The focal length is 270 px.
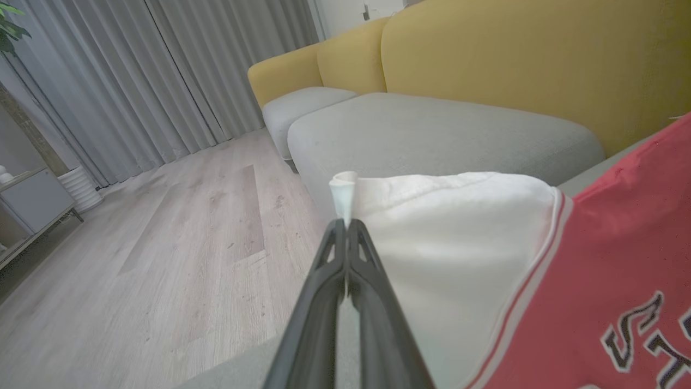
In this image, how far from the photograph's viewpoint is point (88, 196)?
2.304m

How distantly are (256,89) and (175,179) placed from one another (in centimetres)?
109.4

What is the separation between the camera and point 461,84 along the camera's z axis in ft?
3.054

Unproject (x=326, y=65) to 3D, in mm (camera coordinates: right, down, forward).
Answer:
(-154, -1054, 2215)

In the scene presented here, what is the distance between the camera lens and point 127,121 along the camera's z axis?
2824 mm

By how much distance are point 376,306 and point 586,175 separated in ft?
1.654

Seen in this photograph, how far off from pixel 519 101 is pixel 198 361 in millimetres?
1150

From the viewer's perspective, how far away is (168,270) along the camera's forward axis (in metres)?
1.133

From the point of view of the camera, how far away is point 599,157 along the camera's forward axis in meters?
0.548

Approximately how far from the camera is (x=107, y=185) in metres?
2.968

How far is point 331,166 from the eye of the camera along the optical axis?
0.726m

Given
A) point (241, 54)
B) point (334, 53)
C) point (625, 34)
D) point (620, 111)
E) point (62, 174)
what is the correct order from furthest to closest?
point (241, 54), point (62, 174), point (334, 53), point (620, 111), point (625, 34)

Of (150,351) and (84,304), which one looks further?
(84,304)

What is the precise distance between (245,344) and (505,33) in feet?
3.628

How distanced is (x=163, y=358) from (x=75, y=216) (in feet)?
7.152

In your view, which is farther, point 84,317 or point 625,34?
point 84,317

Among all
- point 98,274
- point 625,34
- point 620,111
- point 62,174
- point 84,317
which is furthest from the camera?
point 62,174

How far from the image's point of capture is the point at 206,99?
3020 millimetres

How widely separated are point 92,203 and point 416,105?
2.937 meters

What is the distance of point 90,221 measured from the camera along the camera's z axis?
2.050m

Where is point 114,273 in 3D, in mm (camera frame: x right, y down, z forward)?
(-1128, 383, 1241)

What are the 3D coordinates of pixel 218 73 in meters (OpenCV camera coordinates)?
(-1.411, -1.344, 2.969)

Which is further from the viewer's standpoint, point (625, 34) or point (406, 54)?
point (406, 54)
